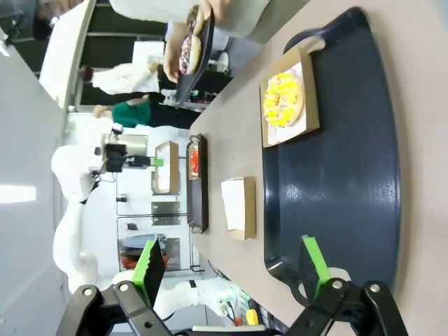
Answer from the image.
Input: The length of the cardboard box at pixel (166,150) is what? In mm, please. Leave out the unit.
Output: 148
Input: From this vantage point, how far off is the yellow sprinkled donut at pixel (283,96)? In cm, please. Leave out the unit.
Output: 38.8
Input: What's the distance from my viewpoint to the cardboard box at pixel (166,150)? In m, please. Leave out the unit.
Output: 0.717
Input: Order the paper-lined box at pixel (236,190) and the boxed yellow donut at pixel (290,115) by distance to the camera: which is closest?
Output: boxed yellow donut
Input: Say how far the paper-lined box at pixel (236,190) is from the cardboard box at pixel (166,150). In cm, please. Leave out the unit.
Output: 24.5
